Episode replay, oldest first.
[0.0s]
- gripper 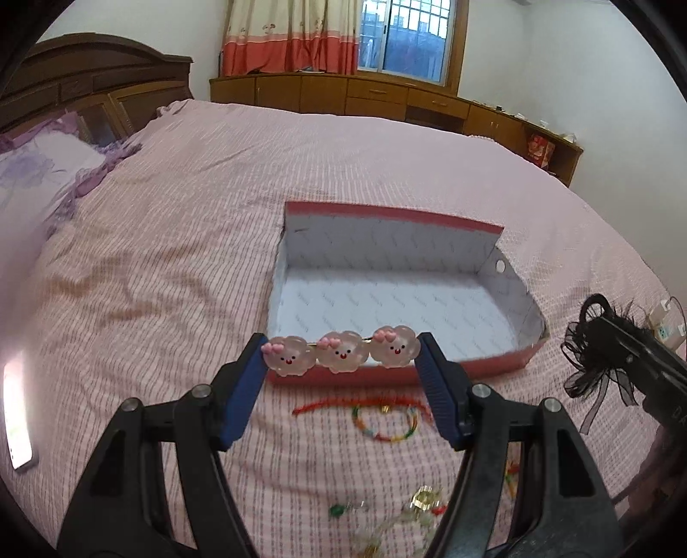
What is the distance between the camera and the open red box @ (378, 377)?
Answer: roughly 19 centimeters
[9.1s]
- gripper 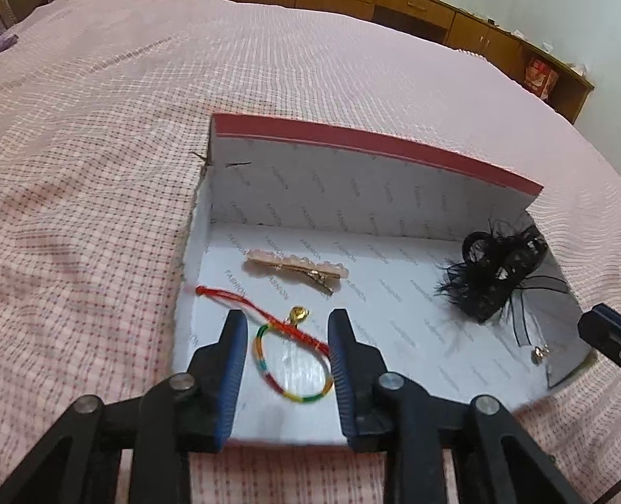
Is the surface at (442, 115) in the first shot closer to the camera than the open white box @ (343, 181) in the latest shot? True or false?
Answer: false
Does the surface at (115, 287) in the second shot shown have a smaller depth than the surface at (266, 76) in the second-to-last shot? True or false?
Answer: true
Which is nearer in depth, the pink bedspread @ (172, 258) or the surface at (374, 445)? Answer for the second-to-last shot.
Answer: the surface at (374, 445)
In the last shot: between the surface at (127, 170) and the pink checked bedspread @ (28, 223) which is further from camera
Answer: the surface at (127, 170)
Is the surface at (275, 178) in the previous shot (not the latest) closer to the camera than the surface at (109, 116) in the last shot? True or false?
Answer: false
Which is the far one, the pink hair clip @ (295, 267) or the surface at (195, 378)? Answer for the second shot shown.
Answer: the pink hair clip @ (295, 267)
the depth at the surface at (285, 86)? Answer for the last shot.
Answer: roughly 40 centimeters
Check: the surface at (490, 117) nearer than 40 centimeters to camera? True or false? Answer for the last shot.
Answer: false
